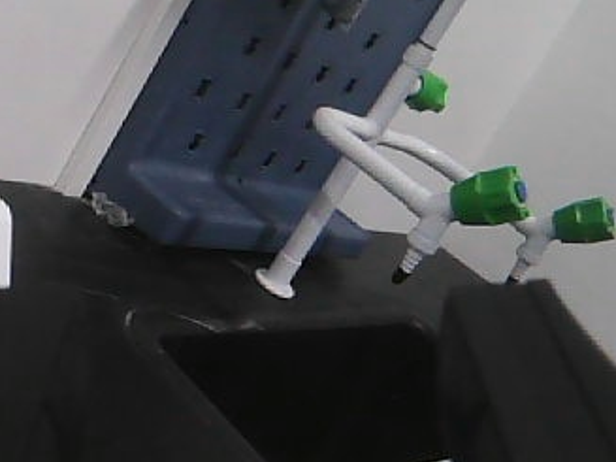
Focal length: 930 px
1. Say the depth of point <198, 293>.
81.0 cm
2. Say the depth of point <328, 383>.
91.7 cm
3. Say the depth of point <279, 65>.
92.7 cm
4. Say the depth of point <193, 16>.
80.2 cm
